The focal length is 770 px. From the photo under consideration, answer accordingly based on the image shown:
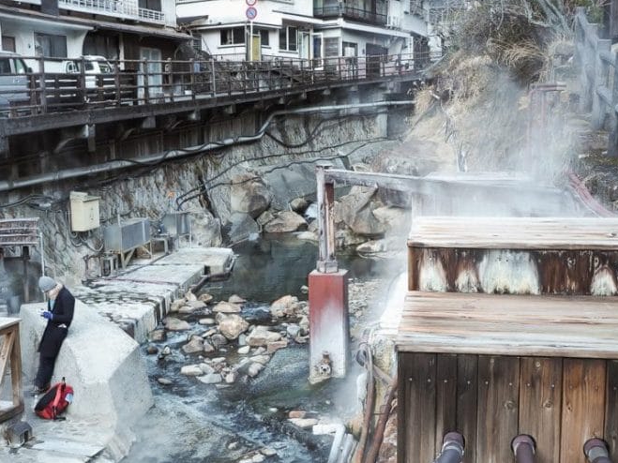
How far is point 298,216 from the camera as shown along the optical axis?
95.6ft

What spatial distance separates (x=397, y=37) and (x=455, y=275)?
53.7m

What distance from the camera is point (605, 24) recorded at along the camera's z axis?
18834mm

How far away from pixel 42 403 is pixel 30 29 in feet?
67.1

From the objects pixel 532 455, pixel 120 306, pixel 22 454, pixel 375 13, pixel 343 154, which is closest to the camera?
pixel 532 455

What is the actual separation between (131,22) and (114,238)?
16243mm

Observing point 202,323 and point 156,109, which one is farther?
point 156,109

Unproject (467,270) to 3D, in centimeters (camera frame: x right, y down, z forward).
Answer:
(95, 23, 464)

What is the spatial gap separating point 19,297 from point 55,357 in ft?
17.6

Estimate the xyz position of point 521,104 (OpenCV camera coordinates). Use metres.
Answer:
(5.28, -3.15, 19.42)

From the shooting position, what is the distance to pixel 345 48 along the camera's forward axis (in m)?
50.1

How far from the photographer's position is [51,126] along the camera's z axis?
16.8 meters

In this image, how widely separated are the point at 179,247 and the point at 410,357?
1999cm

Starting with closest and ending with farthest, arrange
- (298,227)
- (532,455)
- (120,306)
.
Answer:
(532,455), (120,306), (298,227)

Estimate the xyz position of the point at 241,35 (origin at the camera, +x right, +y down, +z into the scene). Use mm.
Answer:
(-3647, -10560, 41505)

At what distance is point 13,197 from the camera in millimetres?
16941

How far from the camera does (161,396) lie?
12412mm

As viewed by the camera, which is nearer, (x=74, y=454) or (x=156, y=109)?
(x=74, y=454)

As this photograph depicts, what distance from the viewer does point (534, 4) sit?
20.5 metres

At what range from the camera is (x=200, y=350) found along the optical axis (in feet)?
49.1

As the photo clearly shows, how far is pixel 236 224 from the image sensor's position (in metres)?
27.2

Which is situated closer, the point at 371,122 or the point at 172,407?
the point at 172,407

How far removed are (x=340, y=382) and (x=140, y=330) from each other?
4.52m
